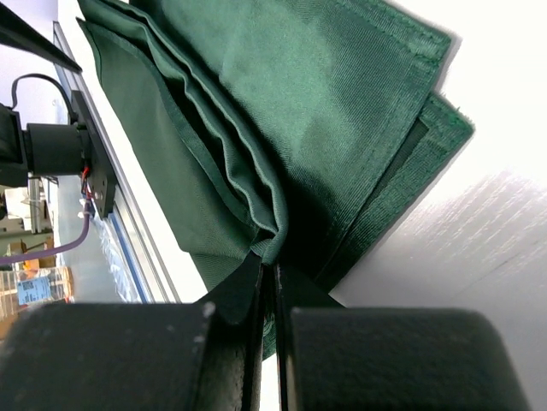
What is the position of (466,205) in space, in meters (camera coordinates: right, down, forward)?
(0.052, 0.000, 0.090)

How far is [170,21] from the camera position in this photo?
199mm

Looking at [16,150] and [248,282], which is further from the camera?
[16,150]

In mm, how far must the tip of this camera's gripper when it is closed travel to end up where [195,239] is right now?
56

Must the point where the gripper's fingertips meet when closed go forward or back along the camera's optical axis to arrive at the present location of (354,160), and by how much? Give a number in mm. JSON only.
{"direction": "back", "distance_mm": 33}

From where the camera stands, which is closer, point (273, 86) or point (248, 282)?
point (248, 282)

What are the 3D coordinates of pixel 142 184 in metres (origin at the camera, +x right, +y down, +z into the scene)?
(-0.119, -0.018, 0.299)

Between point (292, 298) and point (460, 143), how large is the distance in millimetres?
60

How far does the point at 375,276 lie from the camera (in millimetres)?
116

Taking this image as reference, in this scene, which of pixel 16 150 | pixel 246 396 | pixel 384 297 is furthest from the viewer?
pixel 16 150

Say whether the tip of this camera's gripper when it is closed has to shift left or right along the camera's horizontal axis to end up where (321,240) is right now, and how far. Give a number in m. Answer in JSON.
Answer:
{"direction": "right", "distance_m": 0.021}

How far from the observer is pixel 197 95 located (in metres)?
0.174

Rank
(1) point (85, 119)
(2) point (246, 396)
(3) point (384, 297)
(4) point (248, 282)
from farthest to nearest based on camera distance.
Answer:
(1) point (85, 119) > (3) point (384, 297) > (4) point (248, 282) > (2) point (246, 396)

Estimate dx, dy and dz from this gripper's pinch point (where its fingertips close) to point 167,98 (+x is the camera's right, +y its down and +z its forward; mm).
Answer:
(-60, -80, 45)

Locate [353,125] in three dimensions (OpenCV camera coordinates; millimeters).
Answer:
(27, -28, 116)

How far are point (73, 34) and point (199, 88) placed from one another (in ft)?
1.372

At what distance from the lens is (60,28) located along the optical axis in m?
0.539

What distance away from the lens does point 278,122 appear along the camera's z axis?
0.144m

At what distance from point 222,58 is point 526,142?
137 mm

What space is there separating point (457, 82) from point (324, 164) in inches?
2.06

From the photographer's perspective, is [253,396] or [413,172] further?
[413,172]

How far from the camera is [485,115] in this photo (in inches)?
3.30

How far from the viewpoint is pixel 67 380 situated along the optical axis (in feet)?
0.095

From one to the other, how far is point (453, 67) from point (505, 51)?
1.2cm

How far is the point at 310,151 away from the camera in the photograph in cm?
13.2

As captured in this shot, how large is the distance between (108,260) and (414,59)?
41.1 cm

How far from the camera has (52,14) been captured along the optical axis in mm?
560
